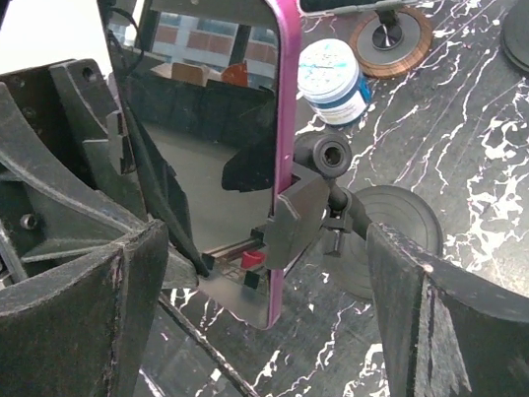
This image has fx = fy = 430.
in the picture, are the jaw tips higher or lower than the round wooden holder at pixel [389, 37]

Lower

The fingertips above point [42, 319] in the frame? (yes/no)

Yes

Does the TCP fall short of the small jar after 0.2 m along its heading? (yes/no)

Yes

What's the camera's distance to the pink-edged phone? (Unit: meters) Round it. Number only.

0.14

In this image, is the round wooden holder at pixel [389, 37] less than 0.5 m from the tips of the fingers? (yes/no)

Yes

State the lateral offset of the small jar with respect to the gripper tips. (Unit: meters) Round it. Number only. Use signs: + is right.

0.06

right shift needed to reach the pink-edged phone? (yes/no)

No

